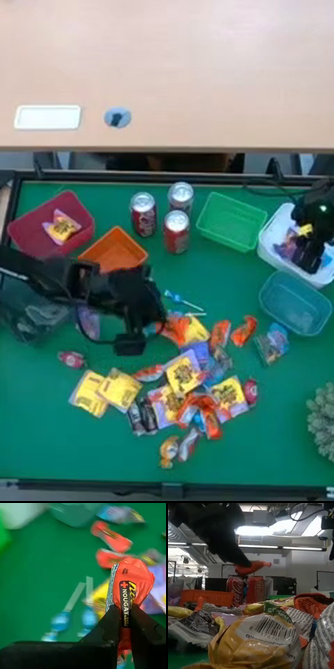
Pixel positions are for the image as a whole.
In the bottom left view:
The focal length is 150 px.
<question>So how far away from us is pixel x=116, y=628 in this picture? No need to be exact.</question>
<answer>68 mm</answer>
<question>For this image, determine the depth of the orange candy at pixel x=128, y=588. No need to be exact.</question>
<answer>102 mm</answer>
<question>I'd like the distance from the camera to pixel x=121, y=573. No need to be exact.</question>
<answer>112 mm</answer>
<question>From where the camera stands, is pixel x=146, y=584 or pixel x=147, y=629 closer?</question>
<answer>pixel x=147, y=629</answer>
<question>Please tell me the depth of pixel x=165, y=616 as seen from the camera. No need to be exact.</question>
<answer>200 mm</answer>
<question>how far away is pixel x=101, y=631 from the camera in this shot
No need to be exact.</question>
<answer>67 mm</answer>
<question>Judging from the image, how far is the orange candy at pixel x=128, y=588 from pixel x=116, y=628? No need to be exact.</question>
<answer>42 mm</answer>
